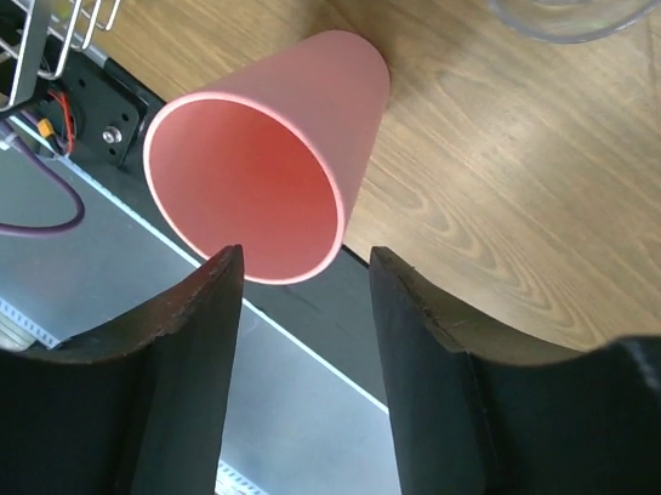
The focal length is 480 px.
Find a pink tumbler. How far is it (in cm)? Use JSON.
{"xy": [255, 158], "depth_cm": 23.7}
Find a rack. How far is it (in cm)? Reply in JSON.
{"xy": [72, 0], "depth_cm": 30.3}
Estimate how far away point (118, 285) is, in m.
0.461
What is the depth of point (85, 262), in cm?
46.4
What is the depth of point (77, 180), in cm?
40.6
